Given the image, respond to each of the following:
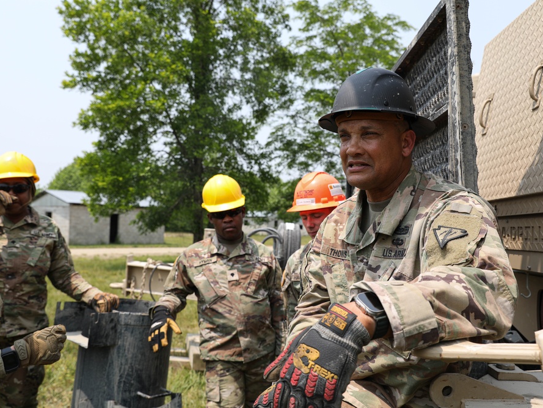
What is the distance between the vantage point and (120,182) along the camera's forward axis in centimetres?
2000

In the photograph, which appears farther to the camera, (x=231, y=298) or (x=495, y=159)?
(x=231, y=298)

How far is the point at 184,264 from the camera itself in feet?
15.4

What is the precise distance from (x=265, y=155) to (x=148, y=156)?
4472mm

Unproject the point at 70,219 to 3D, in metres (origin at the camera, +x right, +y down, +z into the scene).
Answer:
(-13.78, 1.09, 37.45)

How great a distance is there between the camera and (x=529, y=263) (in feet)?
9.28

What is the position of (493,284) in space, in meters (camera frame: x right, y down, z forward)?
(0.67, 0.24, 1.64)

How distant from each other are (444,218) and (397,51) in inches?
708

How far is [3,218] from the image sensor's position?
4923 mm

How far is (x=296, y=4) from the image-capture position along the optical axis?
19531mm

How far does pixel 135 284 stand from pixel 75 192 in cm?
3498

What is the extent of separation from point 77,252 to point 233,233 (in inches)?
985

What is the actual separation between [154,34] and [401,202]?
66.9ft

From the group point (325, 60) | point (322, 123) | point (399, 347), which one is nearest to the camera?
point (399, 347)

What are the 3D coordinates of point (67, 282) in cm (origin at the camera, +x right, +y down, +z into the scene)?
(-189, 72, 506)

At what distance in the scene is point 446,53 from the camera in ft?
8.57

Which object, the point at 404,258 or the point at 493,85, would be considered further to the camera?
the point at 493,85

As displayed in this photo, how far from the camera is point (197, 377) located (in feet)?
20.3

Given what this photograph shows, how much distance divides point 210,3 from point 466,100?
21.4 m

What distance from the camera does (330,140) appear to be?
19108 mm

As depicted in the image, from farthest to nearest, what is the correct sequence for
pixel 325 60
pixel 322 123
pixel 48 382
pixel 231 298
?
pixel 325 60 → pixel 48 382 → pixel 231 298 → pixel 322 123

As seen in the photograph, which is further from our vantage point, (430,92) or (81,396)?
(81,396)

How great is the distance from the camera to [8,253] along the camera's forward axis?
4.76 meters
